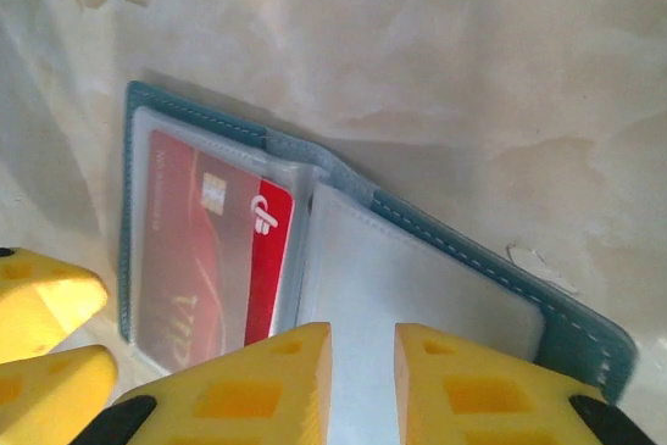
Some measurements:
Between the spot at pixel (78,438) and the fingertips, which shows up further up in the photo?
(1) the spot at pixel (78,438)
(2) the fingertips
2
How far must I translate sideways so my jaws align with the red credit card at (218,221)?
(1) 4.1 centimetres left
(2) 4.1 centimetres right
1
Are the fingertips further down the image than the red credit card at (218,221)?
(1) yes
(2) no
1
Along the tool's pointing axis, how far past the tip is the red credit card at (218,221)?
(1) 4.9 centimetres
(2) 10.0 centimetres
1
